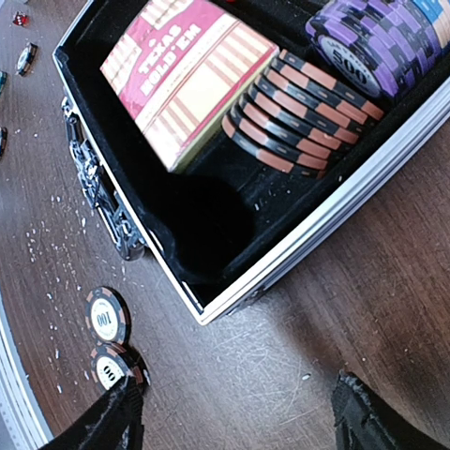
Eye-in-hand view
Prompt: How far is it from the fingertips to the case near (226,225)? Answer in millimeters. Roughly is fine.
Response: 66 mm

